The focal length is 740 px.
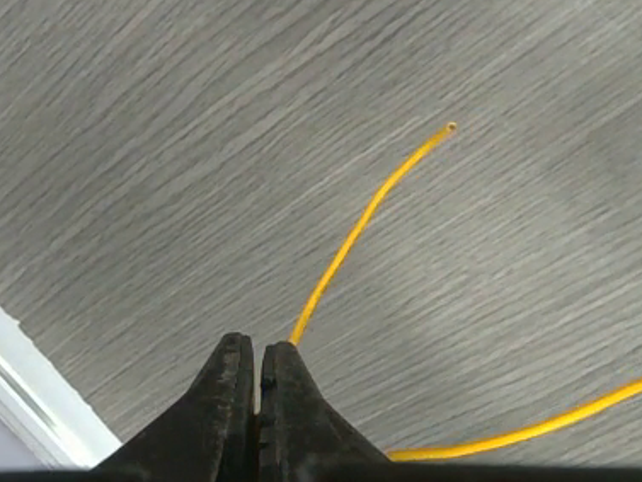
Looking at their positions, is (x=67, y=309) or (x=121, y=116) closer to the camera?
(x=121, y=116)

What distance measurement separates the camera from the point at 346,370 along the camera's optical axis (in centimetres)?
25.7

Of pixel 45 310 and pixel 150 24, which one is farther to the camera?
pixel 45 310

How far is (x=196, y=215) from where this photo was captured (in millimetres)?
246

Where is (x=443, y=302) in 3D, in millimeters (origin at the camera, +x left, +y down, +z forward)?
(-39, 20, 241)

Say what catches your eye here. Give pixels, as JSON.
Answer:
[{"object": "yellow cable", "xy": [550, 419]}]

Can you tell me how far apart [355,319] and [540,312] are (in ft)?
0.194

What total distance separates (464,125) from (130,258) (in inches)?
4.80

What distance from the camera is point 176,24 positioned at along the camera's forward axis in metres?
0.223

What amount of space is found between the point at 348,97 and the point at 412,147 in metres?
0.024

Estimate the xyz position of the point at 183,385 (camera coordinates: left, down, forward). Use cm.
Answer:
(5.2, 5.5, 27.3)

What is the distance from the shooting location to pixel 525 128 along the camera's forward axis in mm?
216

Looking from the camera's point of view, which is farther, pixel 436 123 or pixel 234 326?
pixel 234 326

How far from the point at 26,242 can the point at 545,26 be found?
0.616ft

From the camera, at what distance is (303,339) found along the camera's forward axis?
25.6 centimetres

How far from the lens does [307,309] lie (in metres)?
0.250

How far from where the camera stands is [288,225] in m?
0.241

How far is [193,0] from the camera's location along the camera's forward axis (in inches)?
8.64
